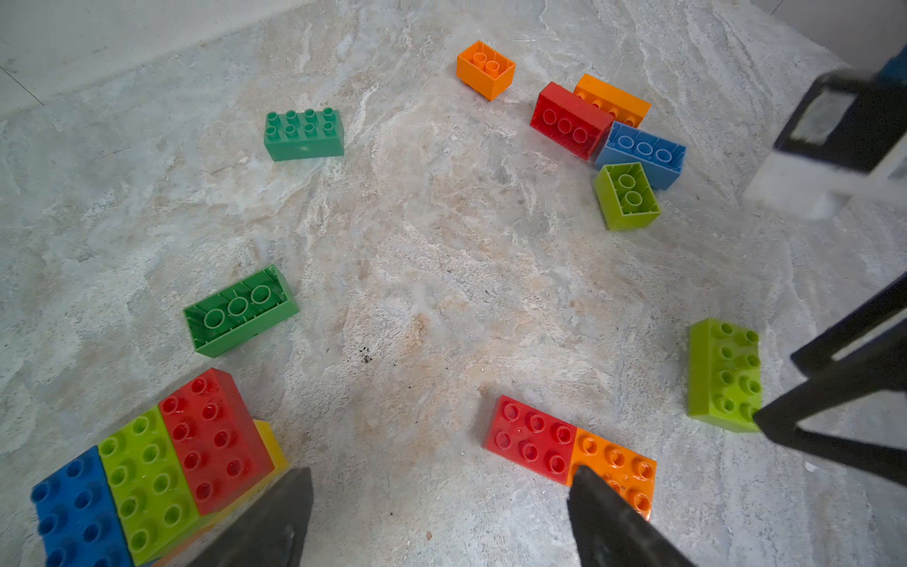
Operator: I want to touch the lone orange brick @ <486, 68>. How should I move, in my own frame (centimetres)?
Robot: 4.2 to the right, 13.2 up, 29.2 forward
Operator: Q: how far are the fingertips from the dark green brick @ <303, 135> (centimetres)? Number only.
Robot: 27.5
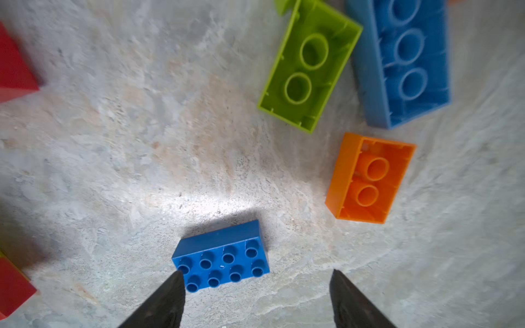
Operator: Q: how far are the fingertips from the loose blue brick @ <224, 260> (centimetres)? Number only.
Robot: 3.6
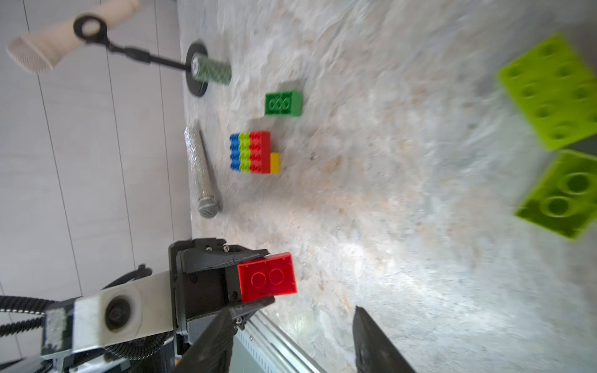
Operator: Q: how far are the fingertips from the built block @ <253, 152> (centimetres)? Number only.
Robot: 29.8
